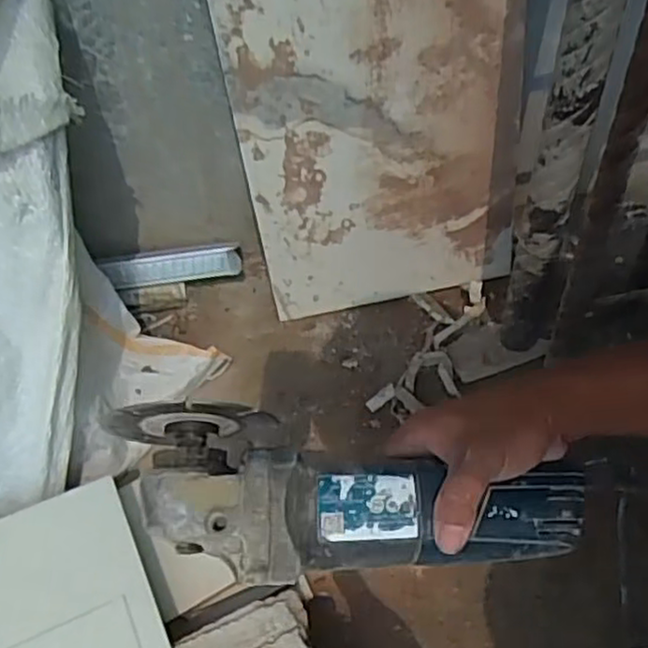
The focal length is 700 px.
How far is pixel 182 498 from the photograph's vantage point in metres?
0.36

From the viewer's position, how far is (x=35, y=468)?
0.59m

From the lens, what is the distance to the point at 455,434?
402 millimetres

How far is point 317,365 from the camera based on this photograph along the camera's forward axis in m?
0.74

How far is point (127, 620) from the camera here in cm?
49.3

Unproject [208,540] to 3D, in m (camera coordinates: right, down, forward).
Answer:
(-0.058, 0.114, 0.359)

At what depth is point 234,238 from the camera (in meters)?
0.81

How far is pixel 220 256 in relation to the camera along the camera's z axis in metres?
0.77

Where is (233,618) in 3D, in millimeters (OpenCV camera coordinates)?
(-64, 219, 501)

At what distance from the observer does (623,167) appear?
1.760ft

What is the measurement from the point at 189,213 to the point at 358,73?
9.52 inches

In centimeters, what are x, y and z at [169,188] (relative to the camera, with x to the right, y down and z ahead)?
(-15.0, -13.1, 74.0)

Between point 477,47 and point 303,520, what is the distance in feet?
1.51

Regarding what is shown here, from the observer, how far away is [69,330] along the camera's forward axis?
54.9cm

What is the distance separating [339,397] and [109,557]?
280mm
